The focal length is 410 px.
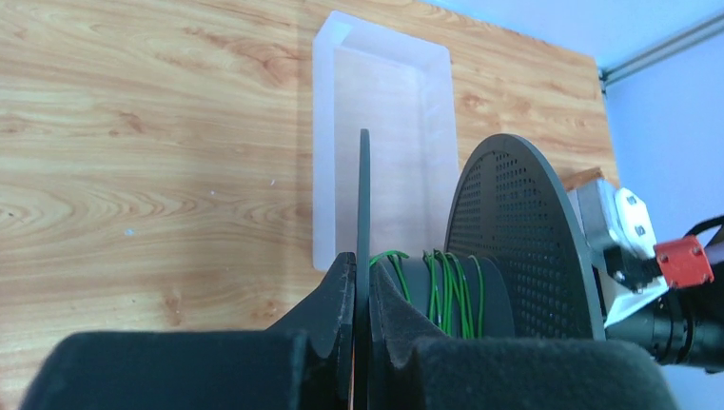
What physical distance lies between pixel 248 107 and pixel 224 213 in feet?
0.401

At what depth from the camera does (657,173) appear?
0.793 metres

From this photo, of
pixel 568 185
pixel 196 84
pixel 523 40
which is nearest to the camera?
pixel 196 84

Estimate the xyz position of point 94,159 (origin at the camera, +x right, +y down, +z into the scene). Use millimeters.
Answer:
(-243, -41, 372)

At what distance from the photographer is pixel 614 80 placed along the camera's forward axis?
2.855 feet

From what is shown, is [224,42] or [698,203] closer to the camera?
[224,42]

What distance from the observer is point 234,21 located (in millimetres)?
468

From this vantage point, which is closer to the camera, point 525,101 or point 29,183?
point 29,183

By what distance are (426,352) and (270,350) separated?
13mm

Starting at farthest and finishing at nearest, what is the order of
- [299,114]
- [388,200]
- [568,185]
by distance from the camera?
[568,185] > [388,200] > [299,114]

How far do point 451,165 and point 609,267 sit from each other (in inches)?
12.55

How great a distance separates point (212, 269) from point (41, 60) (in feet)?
0.792

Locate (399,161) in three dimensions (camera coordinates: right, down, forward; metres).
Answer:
(0.048, -0.056, 0.535)

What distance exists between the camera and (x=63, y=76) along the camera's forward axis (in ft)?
1.230

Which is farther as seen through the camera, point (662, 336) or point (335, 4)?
point (335, 4)

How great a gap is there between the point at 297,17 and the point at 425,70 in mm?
188

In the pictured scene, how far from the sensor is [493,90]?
658 mm

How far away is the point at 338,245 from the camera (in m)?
0.468

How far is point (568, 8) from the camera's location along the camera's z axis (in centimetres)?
67.8

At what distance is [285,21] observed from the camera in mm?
501

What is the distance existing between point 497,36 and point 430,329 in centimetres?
71.5

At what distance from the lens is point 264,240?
0.431 meters

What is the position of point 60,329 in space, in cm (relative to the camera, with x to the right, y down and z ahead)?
(-24.9, 10.3, 33.3)
